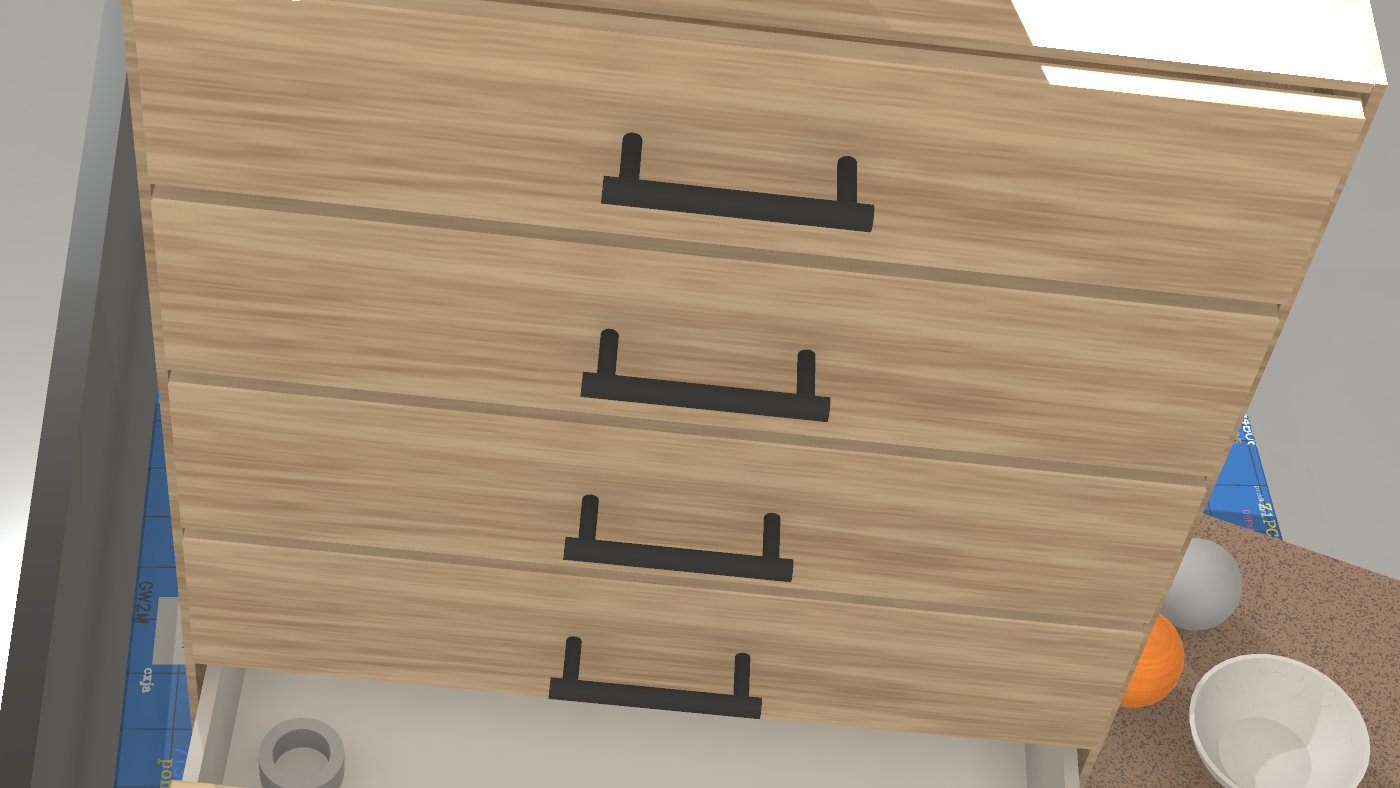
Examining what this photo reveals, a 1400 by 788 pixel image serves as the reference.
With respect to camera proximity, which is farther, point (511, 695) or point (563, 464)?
point (511, 695)

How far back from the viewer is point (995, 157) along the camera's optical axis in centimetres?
95.2

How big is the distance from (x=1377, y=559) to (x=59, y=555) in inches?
59.56

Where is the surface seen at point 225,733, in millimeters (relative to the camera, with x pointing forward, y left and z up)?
(1324, 263, -188)

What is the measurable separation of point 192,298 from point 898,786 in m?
0.549

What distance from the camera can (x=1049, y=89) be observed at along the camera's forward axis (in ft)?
3.031

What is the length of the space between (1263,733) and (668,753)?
361mm

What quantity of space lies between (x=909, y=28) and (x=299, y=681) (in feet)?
2.083

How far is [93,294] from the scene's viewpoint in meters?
1.392

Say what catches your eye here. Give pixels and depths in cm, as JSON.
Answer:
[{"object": "ball", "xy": [1203, 587], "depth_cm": 144.4}]

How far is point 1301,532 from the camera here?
7.873 feet

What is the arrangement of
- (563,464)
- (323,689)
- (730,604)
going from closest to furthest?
1. (563,464)
2. (730,604)
3. (323,689)

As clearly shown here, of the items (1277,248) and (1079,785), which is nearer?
(1277,248)

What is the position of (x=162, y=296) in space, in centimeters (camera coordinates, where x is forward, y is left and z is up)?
(103.5, 23.3, 4.2)

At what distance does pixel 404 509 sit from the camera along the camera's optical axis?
44.89 inches

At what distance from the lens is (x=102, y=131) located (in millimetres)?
1479

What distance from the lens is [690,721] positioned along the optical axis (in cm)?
139.2

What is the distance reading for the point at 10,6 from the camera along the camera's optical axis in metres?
2.702
